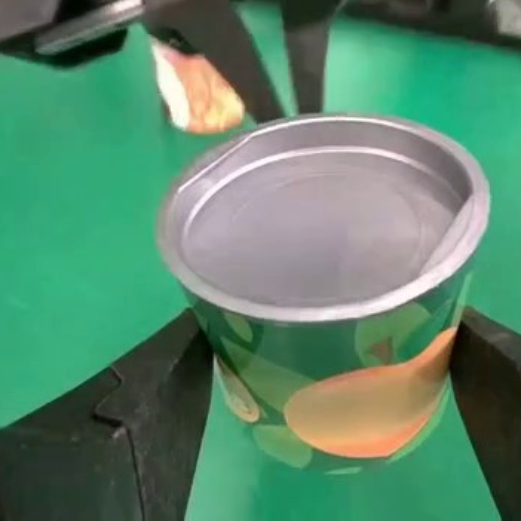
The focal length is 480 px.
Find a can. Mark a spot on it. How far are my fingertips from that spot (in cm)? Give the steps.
Where the fingertips would meet: pixel (342, 333), depth ≈ 10.9 cm
Can: pixel (322, 284), depth ≈ 9.1 cm
Forward = object depth - fingertip depth = 9.1 - 10.9 = -1.8 cm
Right of the fingertips ≈ -0.5 cm
Down from the fingertips ≈ -1.2 cm
Distance = sqrt(forward^2 + right^2 + down^2) = sqrt((-1.8)^2 + (-0.5)^2 + (-1.2)^2) = 2.2 cm
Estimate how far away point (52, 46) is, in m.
0.165
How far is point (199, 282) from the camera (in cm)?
8.0
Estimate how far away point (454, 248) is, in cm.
8.0
